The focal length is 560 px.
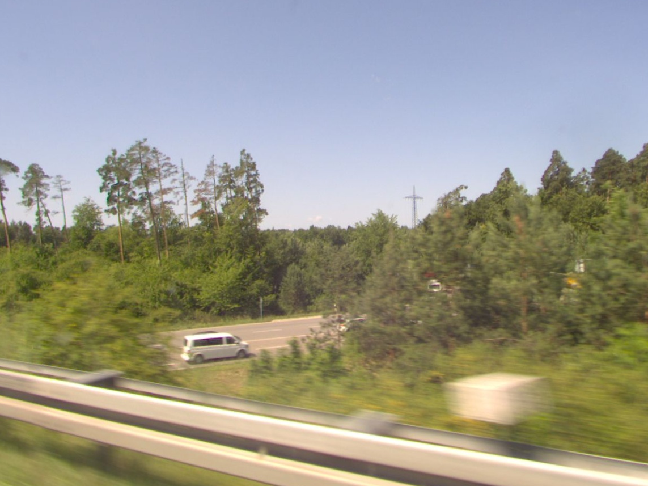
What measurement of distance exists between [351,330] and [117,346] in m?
19.3

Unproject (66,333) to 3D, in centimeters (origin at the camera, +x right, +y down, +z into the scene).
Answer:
(-424, 143, 929)

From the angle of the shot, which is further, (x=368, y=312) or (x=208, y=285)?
(x=208, y=285)

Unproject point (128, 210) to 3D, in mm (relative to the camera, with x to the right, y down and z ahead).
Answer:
(-26927, -4251, 77983)

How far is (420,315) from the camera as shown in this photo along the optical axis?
2406 centimetres

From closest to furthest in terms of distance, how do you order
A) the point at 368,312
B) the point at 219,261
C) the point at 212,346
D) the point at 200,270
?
1. the point at 368,312
2. the point at 212,346
3. the point at 219,261
4. the point at 200,270

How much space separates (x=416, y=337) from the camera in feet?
76.5

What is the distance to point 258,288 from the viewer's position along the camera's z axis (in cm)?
7387

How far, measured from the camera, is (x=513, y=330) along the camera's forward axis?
24.4 m

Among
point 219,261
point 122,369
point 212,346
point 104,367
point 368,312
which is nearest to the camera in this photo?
point 122,369

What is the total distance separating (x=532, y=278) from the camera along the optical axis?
22772mm

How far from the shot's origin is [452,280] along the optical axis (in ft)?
73.0

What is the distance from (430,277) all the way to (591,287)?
6458 mm

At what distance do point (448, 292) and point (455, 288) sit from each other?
0.93 metres

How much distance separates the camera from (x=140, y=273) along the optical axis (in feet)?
243

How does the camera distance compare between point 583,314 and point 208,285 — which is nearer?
point 583,314

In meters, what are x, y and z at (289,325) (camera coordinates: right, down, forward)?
(-3.58, 8.46, 59.32)

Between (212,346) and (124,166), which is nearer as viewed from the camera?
(212,346)

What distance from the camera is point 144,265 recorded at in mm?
74082

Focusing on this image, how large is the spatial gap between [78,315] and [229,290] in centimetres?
6139

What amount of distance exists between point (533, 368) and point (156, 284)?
55.5 m

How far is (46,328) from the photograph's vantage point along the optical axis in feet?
32.0

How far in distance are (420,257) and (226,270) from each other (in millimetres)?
52446
